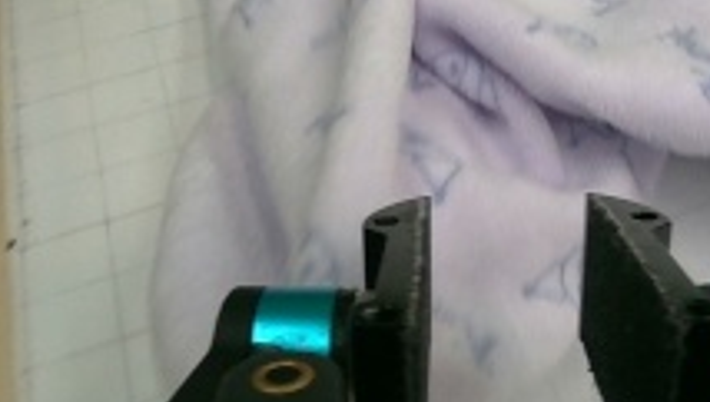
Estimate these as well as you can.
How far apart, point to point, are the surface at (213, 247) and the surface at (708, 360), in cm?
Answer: about 13.7 cm
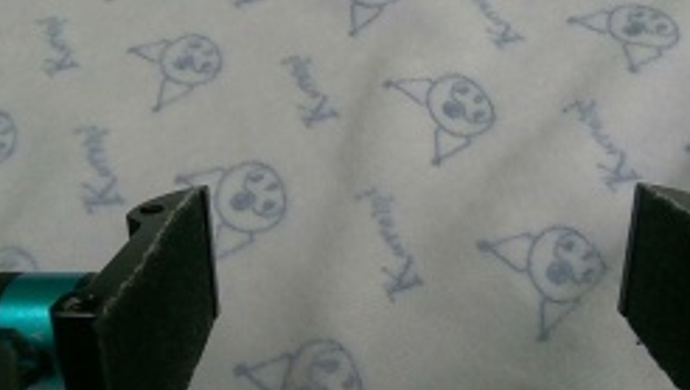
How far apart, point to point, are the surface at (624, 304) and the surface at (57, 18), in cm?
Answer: about 17.9 cm
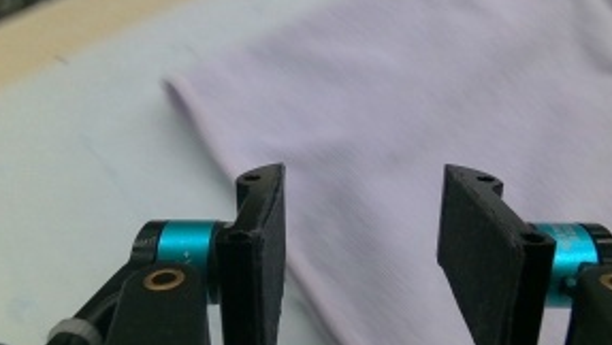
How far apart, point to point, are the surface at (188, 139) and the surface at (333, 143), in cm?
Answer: about 6.9 cm
